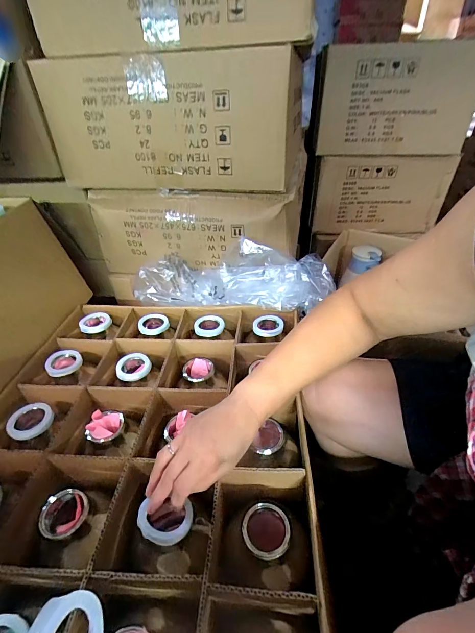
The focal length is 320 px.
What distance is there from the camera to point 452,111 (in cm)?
98.9

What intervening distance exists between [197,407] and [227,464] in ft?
0.528

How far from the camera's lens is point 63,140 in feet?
2.025

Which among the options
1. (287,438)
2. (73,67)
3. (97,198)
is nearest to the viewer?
(287,438)

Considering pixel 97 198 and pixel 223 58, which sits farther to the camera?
pixel 97 198

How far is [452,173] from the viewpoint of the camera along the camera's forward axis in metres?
1.098

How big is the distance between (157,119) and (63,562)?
2.120 ft

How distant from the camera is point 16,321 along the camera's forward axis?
1.821ft

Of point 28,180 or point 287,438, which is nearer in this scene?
point 287,438

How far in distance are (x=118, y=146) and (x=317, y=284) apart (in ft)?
1.563

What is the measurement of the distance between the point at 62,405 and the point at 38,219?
36.2 cm

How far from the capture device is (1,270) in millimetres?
559

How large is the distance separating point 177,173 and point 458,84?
3.072ft

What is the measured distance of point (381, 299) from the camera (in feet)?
1.132

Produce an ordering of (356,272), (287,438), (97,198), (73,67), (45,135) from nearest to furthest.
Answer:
(287,438) → (73,67) → (45,135) → (97,198) → (356,272)

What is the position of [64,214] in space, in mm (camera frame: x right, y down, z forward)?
(-413, -244, 766)

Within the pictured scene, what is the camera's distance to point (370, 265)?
1002mm

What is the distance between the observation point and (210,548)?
32.1 centimetres

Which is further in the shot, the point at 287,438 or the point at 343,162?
the point at 343,162

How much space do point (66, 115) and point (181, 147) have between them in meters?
0.218

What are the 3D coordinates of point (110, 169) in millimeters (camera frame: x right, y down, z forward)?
(-255, -295, 643)

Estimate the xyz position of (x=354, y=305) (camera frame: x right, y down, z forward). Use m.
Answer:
(0.138, -0.013, 0.380)

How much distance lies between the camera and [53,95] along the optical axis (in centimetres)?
57.1
